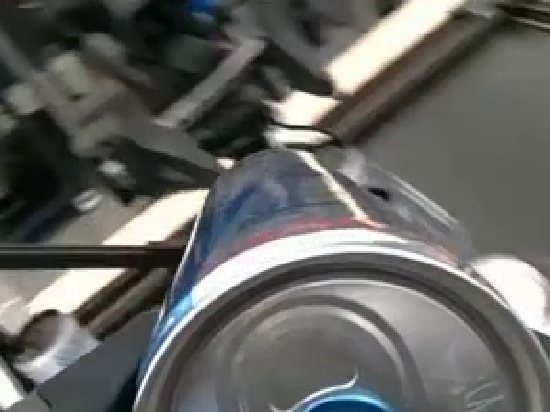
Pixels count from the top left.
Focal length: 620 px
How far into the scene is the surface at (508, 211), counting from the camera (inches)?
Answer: 23.1
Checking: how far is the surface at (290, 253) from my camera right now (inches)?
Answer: 2.8
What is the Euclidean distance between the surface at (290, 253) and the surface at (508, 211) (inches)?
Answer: 22.0
